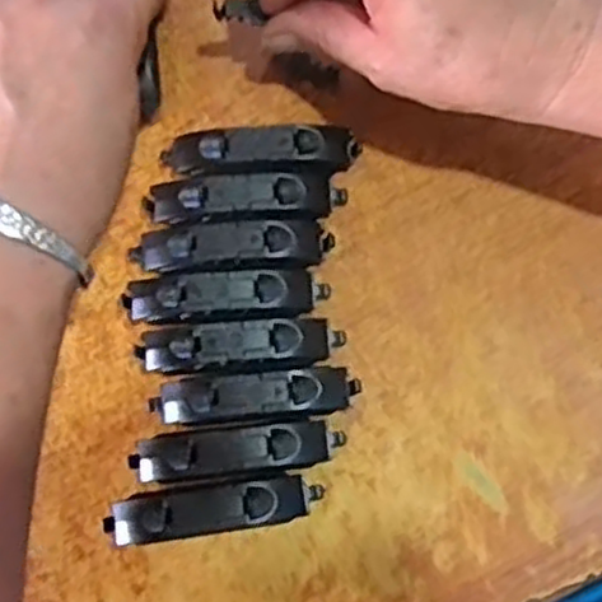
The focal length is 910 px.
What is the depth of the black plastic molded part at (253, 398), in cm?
35.9
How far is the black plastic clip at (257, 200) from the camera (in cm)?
37.7
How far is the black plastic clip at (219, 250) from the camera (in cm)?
37.2
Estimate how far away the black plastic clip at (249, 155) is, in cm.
38.2
